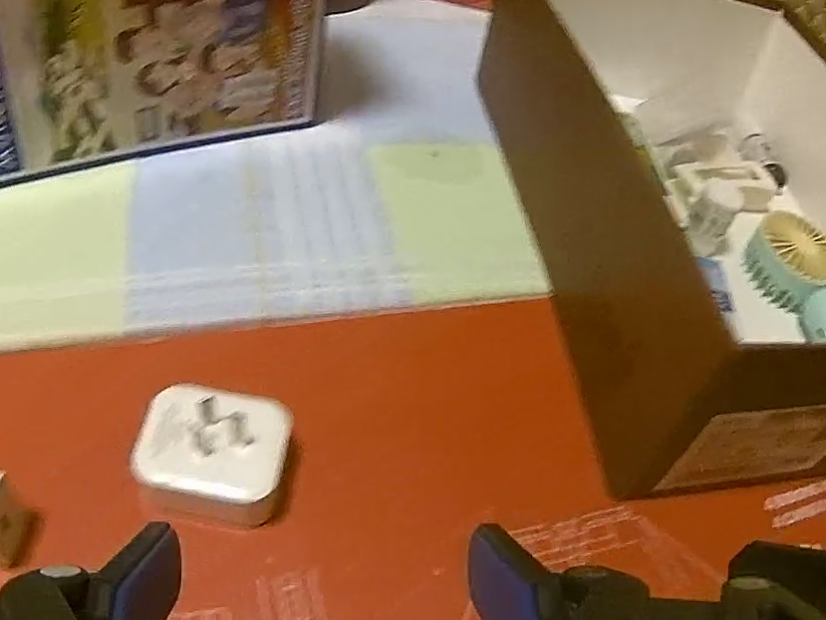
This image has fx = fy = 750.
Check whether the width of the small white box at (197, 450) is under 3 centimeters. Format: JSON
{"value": false}
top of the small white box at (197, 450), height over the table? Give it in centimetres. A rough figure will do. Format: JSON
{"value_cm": 3}
